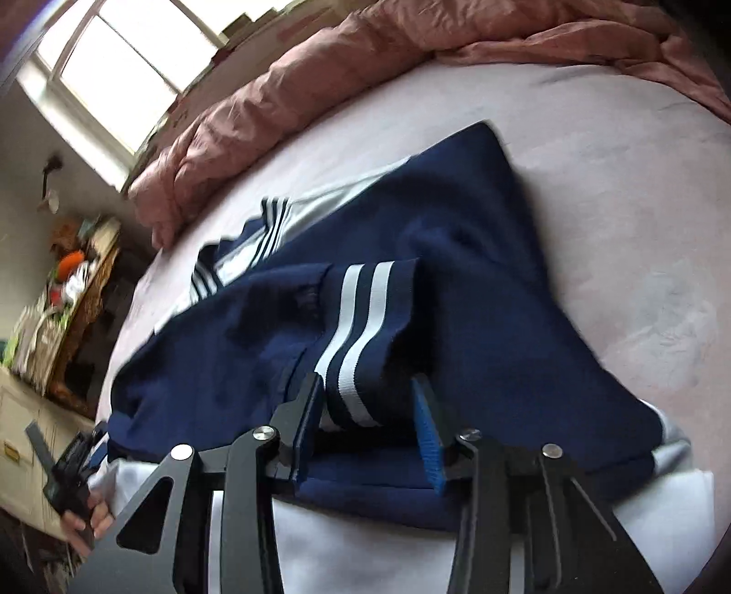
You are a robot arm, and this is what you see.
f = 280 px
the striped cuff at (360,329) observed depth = 14 cm
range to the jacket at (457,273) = 14 cm
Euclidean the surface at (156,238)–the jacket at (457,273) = 90 cm
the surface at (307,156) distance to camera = 41 cm
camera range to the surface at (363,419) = 12 cm
